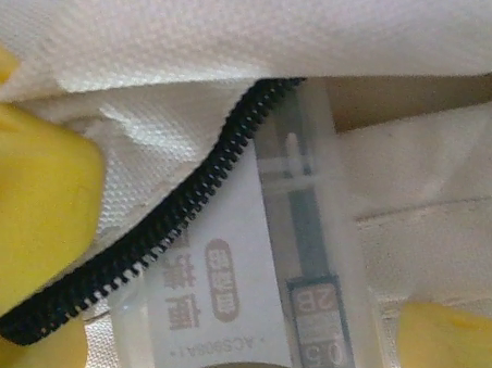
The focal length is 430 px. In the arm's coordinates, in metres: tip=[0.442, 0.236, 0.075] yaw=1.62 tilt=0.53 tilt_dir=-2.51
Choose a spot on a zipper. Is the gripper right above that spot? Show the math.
Zipper: at (159, 230)
Spot straight below the gripper: (241, 325)
Error right in the picture: about -0.008 m
Error up in the picture: about 0.024 m
Picture right, in the arm's axes = (cos(yaw), sin(yaw)) = (cos(1.62), sin(1.62)) = (-0.049, 0.999)
Picture up, in the arm's axes = (-sin(yaw), cos(yaw)) = (-0.999, -0.049)
Move = error right * picture right + error up * picture up = -0.008 * (-0.049, 0.999) + 0.024 * (-0.999, -0.049) = (-0.024, -0.009) m
Goal = tip + move = (0.442, 0.236) + (-0.024, -0.009) = (0.418, 0.227) m
Distance to move = sqrt((-0.024)^2 + (-0.009)^2) = 0.026 m
Lined up (within 0.02 m)? 0.026 >= 0.02, so no
